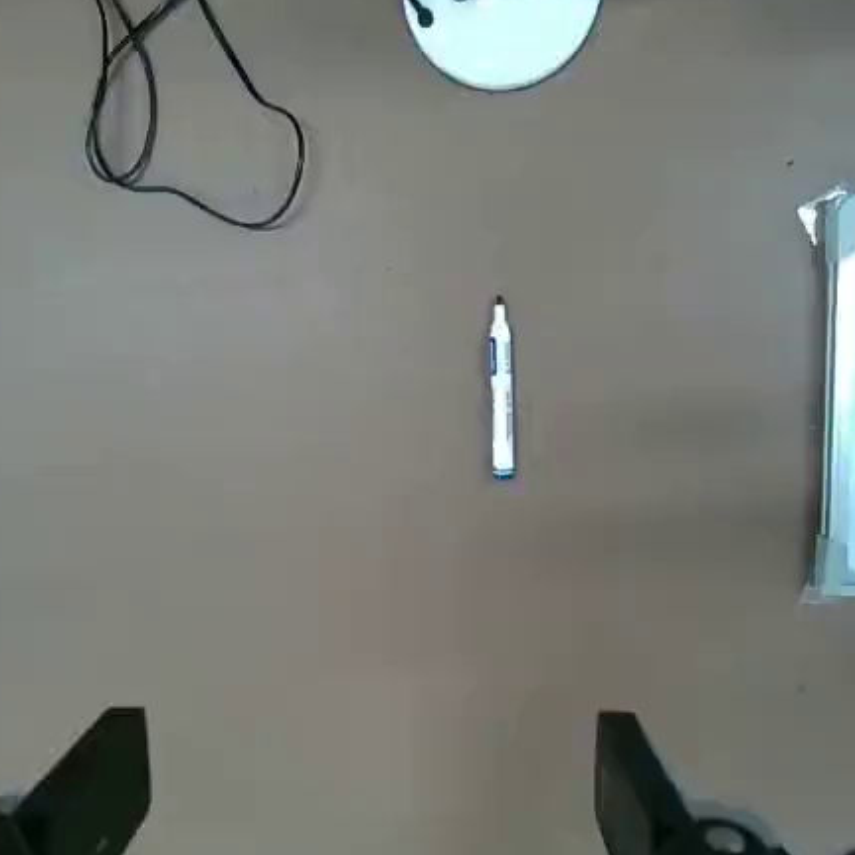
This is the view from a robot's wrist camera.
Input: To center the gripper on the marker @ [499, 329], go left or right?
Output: Right.
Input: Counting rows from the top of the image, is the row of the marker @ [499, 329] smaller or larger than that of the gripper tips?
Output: Smaller.
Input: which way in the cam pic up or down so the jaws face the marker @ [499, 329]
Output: Up.
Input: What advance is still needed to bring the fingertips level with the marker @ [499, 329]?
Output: Approx. 43.2 cm.
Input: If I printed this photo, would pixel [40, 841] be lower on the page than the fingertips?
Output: Yes.
